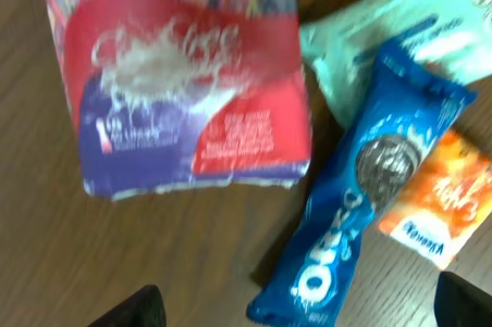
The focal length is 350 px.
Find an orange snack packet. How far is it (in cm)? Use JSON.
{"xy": [453, 192], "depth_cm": 21.0}
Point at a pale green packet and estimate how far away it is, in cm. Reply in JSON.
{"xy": [468, 28], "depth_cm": 18.9}
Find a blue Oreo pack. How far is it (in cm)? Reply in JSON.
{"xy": [415, 105], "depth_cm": 19.6}
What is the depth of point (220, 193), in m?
0.248
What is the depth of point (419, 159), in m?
0.205
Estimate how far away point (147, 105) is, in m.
0.178
